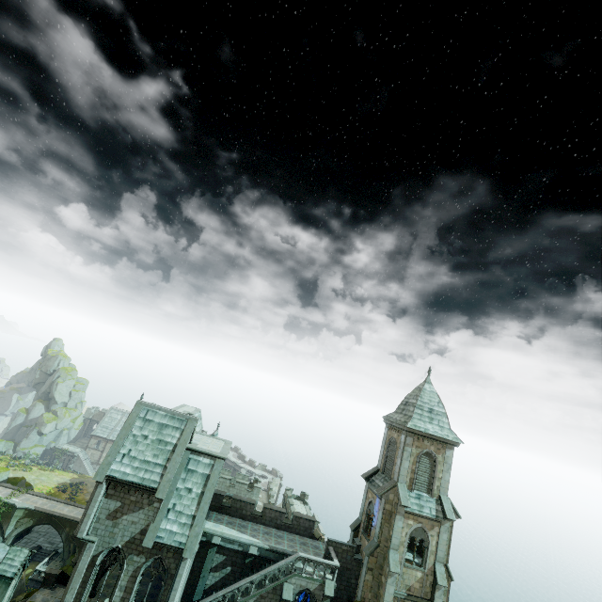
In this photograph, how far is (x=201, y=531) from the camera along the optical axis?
83.7ft

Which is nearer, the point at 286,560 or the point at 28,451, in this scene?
the point at 286,560

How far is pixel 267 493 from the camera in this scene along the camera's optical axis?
63.0 m

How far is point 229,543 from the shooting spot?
1022 inches

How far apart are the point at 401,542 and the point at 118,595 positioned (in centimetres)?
2204

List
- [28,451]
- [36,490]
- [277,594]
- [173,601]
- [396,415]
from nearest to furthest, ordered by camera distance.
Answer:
[173,601], [277,594], [396,415], [36,490], [28,451]

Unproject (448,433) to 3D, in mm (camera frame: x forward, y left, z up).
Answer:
(28781, -14076, -12637)

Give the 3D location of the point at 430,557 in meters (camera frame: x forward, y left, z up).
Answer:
(25.42, -10.92, -21.65)

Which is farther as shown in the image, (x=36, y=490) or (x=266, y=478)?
(x=266, y=478)

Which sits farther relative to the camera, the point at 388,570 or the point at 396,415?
the point at 396,415

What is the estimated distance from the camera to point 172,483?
2481cm

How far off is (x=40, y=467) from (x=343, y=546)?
231 feet

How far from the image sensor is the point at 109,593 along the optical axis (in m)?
24.7

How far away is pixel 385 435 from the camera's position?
106 ft

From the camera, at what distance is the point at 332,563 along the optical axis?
24469 millimetres

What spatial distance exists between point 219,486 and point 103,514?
2625 centimetres

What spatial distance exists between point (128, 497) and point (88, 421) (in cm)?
7002

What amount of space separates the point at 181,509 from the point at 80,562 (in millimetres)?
7120

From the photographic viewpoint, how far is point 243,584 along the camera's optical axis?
2344cm

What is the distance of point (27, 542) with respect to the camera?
140 ft

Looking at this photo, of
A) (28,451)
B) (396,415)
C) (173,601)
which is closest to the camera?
(173,601)

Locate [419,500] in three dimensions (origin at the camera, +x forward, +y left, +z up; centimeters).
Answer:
(2669, -1055, -1772)

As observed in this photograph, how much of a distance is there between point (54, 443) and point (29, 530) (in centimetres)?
3219
